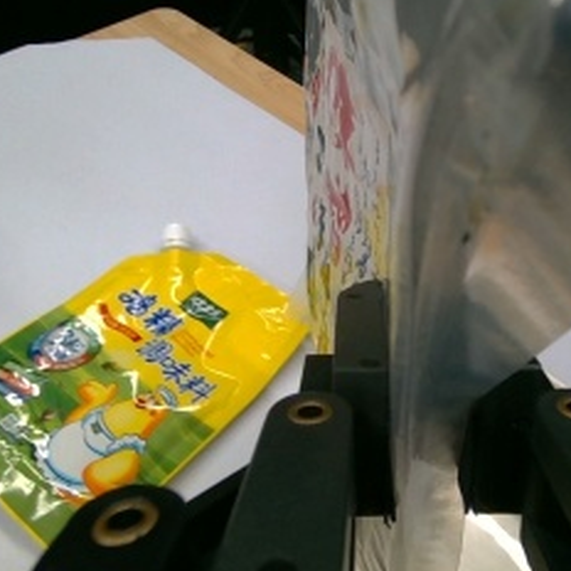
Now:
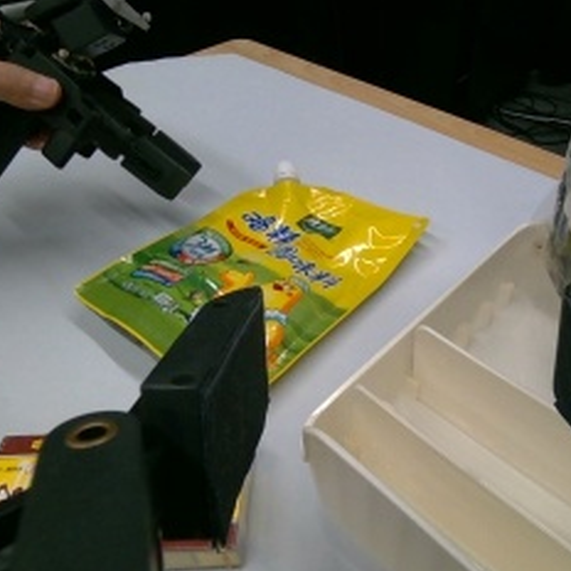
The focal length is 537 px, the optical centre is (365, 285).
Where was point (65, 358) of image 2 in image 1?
out of view
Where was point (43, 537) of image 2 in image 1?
on the gripper
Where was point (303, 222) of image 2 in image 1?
[188, 303]
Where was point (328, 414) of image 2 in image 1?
out of view
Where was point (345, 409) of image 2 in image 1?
out of view
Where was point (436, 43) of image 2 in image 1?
out of view
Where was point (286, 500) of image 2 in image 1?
out of view
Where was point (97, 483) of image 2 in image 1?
on the gripper
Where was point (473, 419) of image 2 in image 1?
out of view
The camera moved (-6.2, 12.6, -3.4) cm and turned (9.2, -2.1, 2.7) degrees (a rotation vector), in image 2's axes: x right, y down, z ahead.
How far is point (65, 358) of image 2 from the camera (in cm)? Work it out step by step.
In image 1: out of view, so can't triangulate
Estimated depth ~ 32.2 cm
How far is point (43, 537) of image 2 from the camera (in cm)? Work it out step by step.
In image 1: it moves with the camera, so can't triangulate
Estimated depth ~ 5.1 cm
